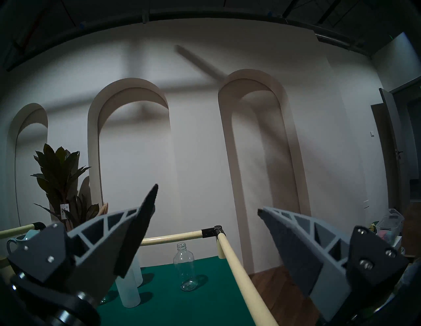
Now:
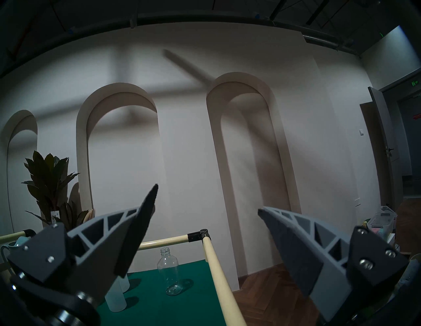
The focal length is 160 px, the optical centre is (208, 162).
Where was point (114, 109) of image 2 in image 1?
[125, 104]
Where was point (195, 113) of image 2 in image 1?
[206, 109]
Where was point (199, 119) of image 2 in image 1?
[211, 115]
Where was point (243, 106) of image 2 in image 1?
[254, 103]
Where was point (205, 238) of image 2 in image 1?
[220, 234]
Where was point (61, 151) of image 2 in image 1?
[72, 145]
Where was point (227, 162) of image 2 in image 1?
[237, 160]
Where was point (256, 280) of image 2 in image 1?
[262, 279]
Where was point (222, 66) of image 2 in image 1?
[234, 63]
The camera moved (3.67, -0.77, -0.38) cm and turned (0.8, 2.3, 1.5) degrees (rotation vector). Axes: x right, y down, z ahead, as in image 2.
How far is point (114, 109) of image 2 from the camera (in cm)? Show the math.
Same point in image 1: (125, 104)
Lens distortion: too large to triangulate
Depth ~ 163.7 cm
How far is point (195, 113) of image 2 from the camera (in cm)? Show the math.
Same point in image 1: (206, 109)
Lens distortion: small
Without the rotation = (206, 109) rotated by (-0.8, -2.3, -1.5) degrees = (198, 112)
Disparity in x = 198 - 195 = 3 px, too small to triangulate
Depth ~ 156.9 cm
